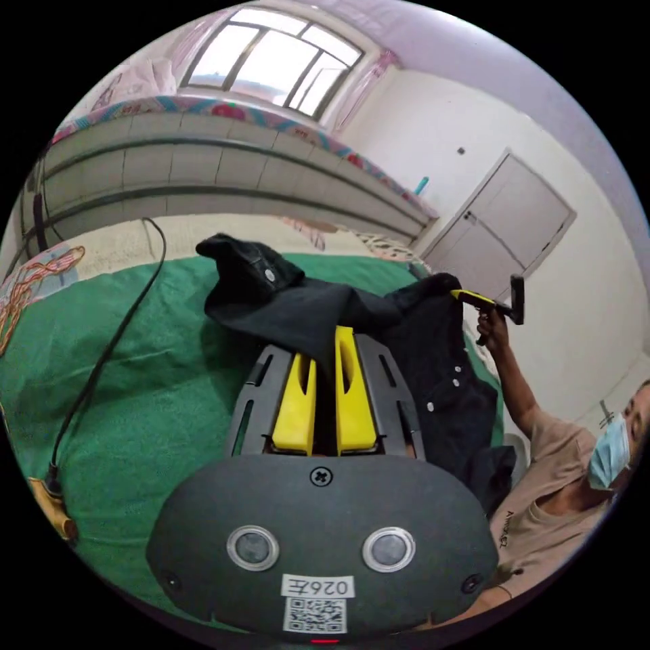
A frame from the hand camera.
<question>Tell me which of pixel (310, 237) and pixel (183, 311) sits nearer to the lens. Reply in plain English.</question>
<answer>Pixel (183, 311) is closer.</answer>
<question>Tell me which of pixel (187, 307) and pixel (293, 235) sits nearer to the lens. Reply in plain English.</question>
<answer>Pixel (187, 307) is closer.</answer>
<question>Tell me which of pixel (365, 248) and pixel (257, 227) sits nearer to the lens. Reply in plain English.</question>
<answer>Pixel (257, 227) is closer.</answer>
<question>What's the camera's distance to pixel (486, 361)? A rough figure will do. Reply in plain English.</question>
<answer>I'd say 62 cm.</answer>
